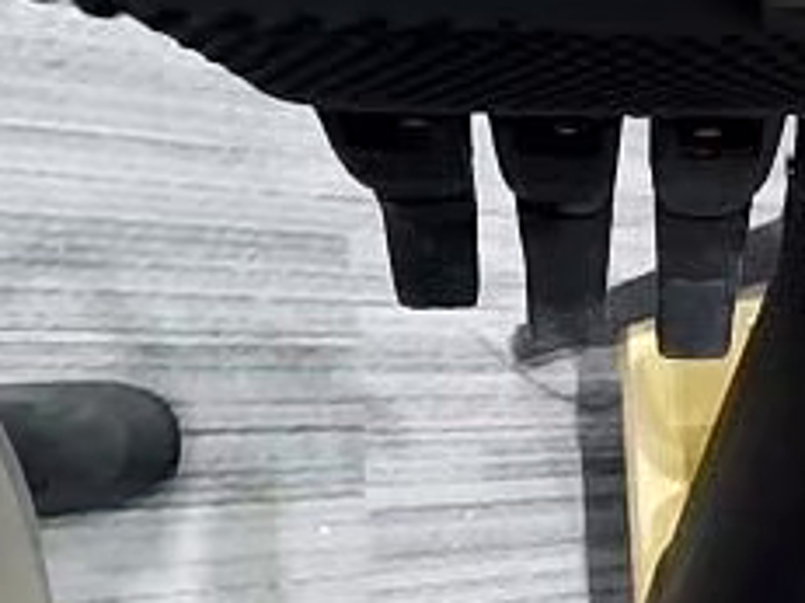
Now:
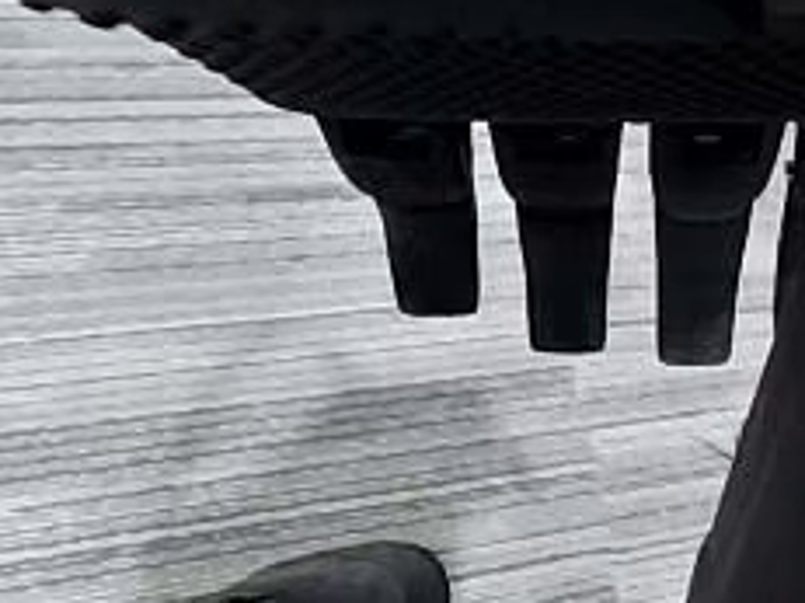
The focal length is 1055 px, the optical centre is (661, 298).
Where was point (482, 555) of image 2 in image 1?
[223, 413]
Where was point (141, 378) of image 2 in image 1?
out of view
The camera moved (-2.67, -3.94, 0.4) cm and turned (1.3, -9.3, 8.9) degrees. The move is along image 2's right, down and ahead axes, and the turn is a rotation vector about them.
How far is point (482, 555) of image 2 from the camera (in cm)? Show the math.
Match in image 1: (223, 413)
Lens distortion: small
With the camera's turn undone = (223, 413) rotated by (-1.3, 9.3, -8.9) degrees = (434, 481)
Shift in y = 481 - 555 = -74 px
Pixels from centre = 481 - 298 = 183 px
Depth = (focal length · move down - pixels from centre · move ahead) / shift = (1055 · (-3.94) - 183 · 0.4) / (-74) = (-4156.7 - 73.2) / (-74) = -4229.9 / (-74) = 57.2 cm
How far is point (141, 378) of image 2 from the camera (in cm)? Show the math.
Match in image 1: out of view, so can't triangulate
Depth ≈ 54.8 cm
